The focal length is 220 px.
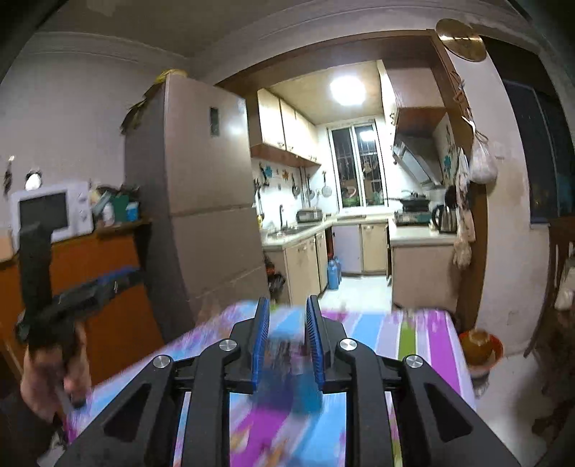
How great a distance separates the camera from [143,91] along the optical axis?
1.067 metres

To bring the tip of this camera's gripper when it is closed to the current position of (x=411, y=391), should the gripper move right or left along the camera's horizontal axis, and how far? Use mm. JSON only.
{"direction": "right", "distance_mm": 39}

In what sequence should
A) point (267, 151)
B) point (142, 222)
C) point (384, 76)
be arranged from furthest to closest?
point (267, 151), point (384, 76), point (142, 222)

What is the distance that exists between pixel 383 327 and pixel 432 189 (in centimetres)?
189.0

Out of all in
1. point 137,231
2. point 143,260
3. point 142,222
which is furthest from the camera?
point 143,260

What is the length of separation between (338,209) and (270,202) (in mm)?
1260

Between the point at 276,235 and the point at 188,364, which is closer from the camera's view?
the point at 188,364

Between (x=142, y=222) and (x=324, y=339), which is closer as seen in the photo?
(x=324, y=339)

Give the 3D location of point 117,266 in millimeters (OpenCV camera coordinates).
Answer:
(-756, 97, 780)

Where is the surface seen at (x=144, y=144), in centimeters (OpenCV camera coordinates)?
(-70.8, -50.1, 86.0)

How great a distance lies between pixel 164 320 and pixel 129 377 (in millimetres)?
723

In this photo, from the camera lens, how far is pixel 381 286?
8.162 feet

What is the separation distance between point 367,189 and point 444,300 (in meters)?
2.333

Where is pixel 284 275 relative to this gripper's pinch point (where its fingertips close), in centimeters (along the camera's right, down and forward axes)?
(-1.6, 20.5, 162.4)

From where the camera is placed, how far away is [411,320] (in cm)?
53.5

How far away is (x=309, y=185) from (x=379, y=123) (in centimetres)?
151.9

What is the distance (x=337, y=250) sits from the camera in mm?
2985

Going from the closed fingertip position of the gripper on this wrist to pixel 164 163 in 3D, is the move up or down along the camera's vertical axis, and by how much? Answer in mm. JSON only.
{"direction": "up", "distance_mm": 370}

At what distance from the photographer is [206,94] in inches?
34.93

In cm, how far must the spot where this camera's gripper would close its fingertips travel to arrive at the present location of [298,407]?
28.4

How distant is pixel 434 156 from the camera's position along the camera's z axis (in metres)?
1.547

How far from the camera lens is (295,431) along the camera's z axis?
0.267 m

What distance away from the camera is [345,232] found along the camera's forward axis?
9.491ft

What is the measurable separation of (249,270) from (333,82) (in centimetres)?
205.8

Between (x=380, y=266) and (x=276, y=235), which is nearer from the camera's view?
(x=276, y=235)

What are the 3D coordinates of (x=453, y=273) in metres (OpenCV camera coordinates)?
(1.121, 0.191, 1.165)

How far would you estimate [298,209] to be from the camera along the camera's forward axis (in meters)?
3.289
